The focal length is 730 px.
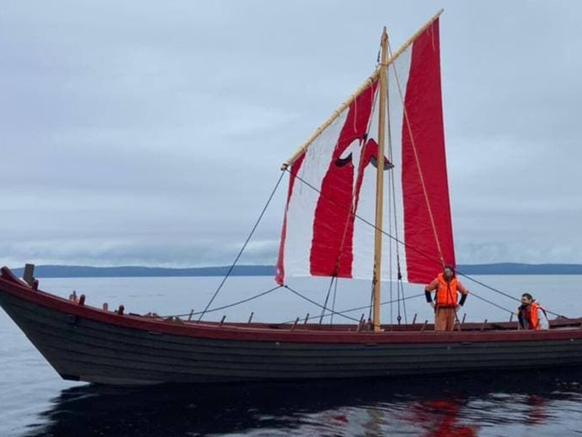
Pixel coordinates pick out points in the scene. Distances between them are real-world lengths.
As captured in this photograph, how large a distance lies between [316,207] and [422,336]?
4.57 metres

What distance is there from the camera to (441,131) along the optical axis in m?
21.4

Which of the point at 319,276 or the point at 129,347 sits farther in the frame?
the point at 319,276

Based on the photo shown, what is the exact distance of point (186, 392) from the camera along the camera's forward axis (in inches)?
718

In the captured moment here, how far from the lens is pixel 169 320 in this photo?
18.3 metres

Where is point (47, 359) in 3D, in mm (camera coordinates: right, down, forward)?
(-5428, 3161, 17039)

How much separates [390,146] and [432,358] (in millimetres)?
6147

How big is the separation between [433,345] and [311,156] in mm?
6141

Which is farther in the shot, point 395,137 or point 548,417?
point 395,137

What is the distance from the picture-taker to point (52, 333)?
16.8 meters

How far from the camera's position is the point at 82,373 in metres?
17.5

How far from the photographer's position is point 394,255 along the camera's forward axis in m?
21.1

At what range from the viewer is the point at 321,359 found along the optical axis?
61.7 feet

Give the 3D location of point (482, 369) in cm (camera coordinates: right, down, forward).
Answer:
(555, 436, 2057)

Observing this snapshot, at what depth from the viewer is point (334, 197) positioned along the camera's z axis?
20302mm

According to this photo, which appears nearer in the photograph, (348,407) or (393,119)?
(348,407)

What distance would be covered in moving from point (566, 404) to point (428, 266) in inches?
223

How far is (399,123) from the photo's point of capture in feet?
68.6

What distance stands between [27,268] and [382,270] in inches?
375

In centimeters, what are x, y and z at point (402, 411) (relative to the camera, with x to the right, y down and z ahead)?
(258, 447, 1666)

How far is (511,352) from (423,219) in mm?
4616
